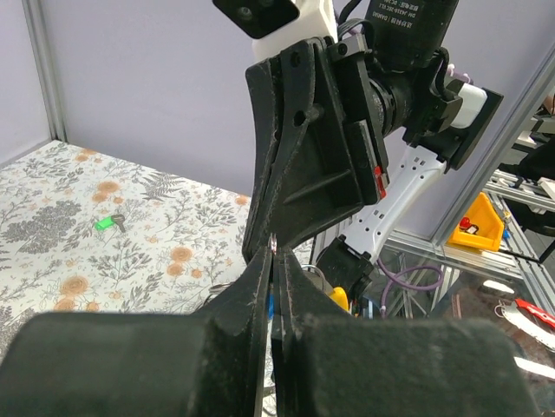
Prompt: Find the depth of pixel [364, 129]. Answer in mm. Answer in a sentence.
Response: Relative to the camera, pixel [364, 129] sits at a depth of 190mm.

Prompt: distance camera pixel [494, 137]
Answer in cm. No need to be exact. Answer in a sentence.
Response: Looking through the camera, pixel [494, 137] is about 69cm away.

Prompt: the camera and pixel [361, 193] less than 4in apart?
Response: no

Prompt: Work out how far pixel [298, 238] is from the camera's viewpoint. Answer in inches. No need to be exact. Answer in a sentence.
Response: The depth of pixel [298, 238] is 7in.

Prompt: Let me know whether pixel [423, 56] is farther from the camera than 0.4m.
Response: no

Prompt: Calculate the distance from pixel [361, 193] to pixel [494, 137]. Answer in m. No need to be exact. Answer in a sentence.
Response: The distance separating pixel [361, 193] and pixel [494, 137] is roughly 0.65m.

